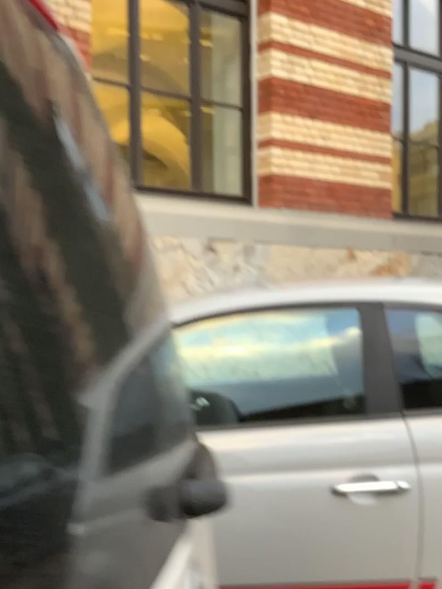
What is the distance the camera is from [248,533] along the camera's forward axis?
2.69 m

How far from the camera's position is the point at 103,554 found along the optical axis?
0.73 metres

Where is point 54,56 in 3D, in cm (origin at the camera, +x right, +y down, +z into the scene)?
(-16, -23, 88)

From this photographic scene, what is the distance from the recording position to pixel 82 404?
698mm

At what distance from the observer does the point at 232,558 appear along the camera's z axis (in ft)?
8.91

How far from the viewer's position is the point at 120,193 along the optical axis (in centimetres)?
105

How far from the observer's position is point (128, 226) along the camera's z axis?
1.00m

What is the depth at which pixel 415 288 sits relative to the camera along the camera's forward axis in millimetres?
2897

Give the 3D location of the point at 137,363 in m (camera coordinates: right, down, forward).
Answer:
(-0.08, 0.07, 0.89)

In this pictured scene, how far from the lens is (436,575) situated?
2.69 metres

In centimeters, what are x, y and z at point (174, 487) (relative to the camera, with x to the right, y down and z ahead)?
(-5, 20, 94)

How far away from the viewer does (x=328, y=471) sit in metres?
2.72
